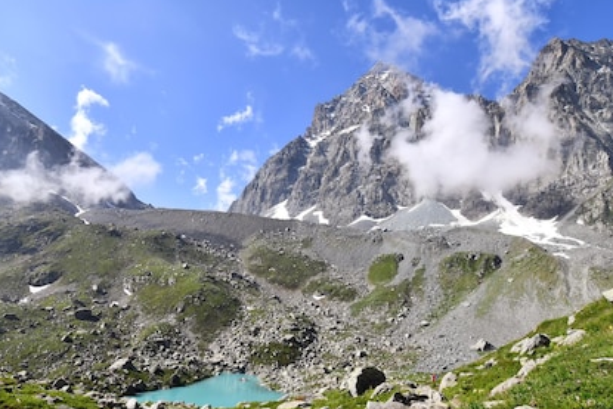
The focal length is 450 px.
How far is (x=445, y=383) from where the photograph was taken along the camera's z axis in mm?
35660

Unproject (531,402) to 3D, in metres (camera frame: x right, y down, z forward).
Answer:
(8.24, 7.32, 16.40)

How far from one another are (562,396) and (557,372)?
452cm

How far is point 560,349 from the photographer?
28847 millimetres

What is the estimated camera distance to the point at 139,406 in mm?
74478

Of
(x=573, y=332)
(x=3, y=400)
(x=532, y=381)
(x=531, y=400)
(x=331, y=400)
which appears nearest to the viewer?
(x=531, y=400)

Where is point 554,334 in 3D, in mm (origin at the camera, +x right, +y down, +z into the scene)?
(20532, 10883, 37303)

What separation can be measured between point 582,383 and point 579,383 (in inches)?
3.8

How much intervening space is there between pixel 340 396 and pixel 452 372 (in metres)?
11.3

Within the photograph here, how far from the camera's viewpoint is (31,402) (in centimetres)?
6077

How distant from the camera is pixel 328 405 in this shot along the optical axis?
3845 cm

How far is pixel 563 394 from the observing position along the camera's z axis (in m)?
16.3

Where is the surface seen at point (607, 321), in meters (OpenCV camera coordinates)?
(21.09, 8.27, 31.70)

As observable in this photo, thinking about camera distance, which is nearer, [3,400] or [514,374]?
[514,374]

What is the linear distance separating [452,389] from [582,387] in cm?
1639

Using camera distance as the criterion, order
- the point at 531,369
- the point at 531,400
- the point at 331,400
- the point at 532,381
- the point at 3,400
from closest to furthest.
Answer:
the point at 531,400, the point at 532,381, the point at 531,369, the point at 331,400, the point at 3,400

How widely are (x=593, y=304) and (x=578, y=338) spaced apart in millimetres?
9768

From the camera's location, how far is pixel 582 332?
3129cm

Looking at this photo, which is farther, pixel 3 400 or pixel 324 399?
pixel 3 400

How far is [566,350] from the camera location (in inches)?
1066

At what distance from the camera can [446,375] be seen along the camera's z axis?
37804 mm

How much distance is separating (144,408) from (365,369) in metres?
48.2

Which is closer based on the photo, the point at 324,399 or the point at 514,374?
the point at 514,374
